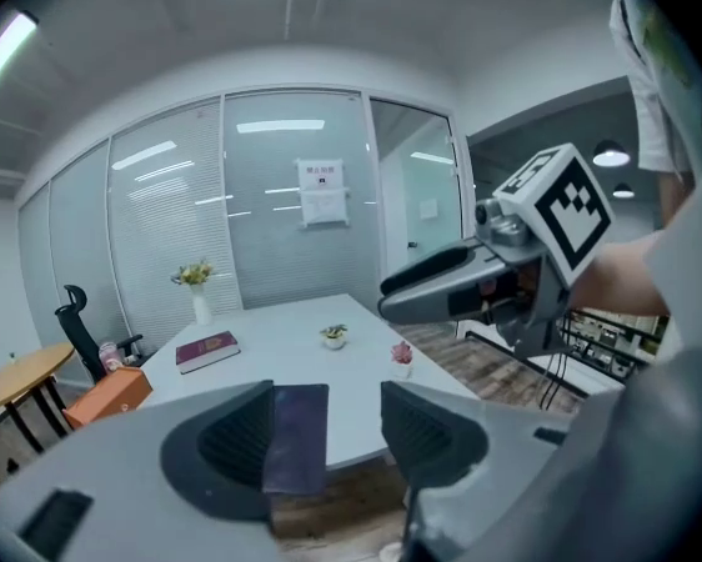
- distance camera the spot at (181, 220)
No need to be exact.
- 101 centimetres
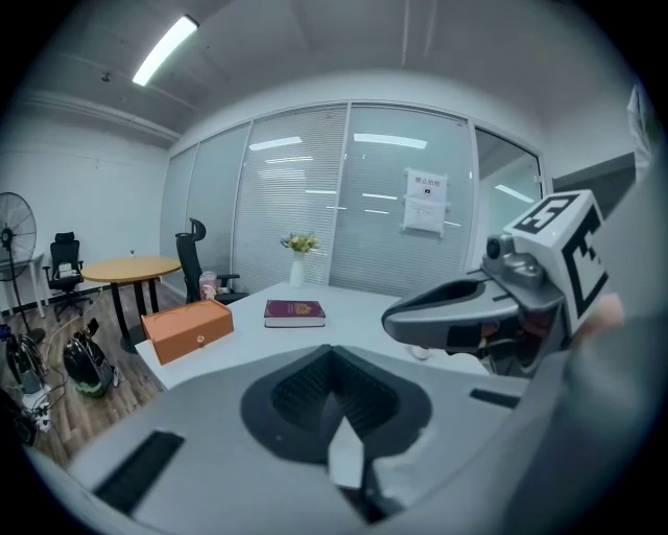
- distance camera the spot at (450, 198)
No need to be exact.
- 102 centimetres
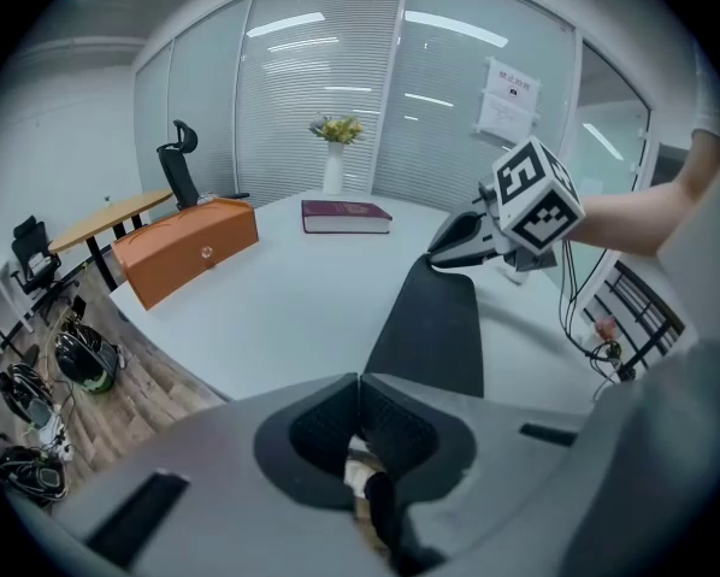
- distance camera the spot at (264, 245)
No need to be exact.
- 34 centimetres
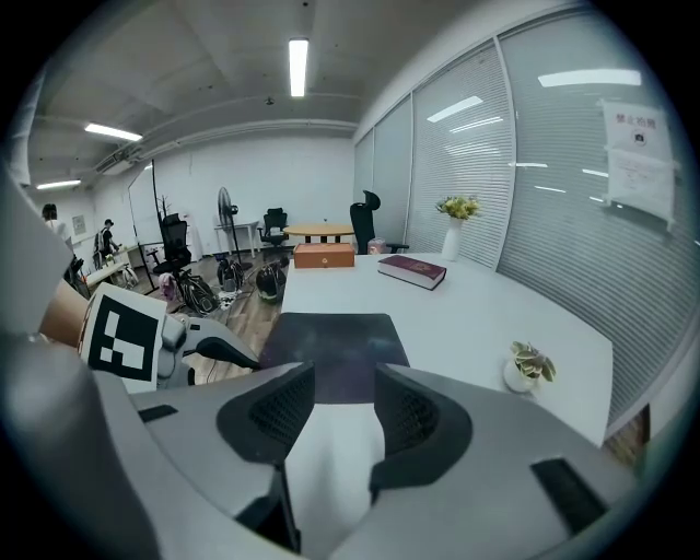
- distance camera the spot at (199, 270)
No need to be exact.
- 250 centimetres
